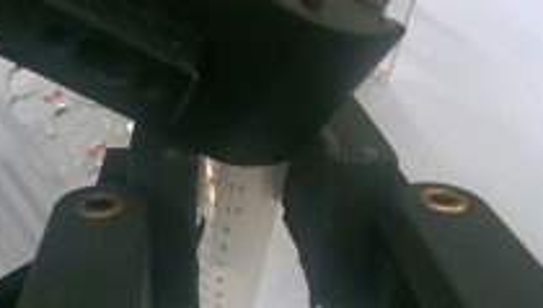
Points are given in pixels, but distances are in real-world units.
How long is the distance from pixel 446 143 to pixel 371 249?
16.8 centimetres

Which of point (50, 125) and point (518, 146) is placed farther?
point (518, 146)

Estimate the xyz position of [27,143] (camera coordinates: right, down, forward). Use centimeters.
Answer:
(-6.7, -0.3, 14.6)

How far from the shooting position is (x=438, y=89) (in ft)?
0.843

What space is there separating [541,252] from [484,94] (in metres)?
0.074

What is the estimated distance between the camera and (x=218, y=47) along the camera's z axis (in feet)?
0.202

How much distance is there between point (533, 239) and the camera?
0.218 metres

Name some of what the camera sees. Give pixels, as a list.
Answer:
- clear holder (42, 110)

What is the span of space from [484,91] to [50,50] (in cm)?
23.2

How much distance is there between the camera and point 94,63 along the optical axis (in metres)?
0.060

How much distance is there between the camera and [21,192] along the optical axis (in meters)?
0.214

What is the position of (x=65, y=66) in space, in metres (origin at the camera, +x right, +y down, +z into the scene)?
(-0.022, -0.010, 0.059)

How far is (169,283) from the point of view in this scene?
0.261 ft

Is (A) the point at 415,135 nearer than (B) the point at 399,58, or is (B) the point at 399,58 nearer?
(A) the point at 415,135

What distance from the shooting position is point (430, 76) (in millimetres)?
261

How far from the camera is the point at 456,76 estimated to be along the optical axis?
0.262m

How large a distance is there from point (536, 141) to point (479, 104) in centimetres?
2.6

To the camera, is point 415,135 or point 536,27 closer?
point 415,135
